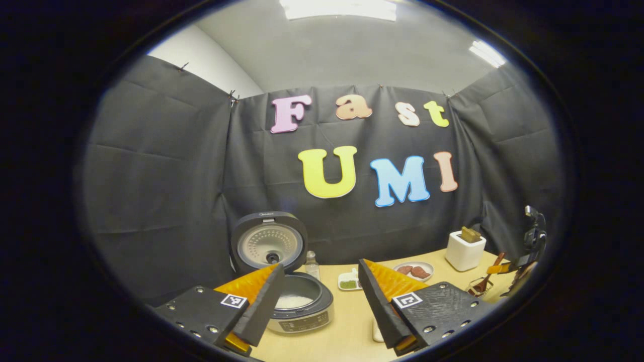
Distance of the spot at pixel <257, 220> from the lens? 41.0 centimetres
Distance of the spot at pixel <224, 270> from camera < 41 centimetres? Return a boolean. false
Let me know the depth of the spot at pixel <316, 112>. 103.5 centimetres
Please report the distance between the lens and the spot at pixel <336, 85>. 108.2 centimetres
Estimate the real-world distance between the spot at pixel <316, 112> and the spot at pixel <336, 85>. 37.6 centimetres
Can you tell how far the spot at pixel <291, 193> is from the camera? 92.4 centimetres
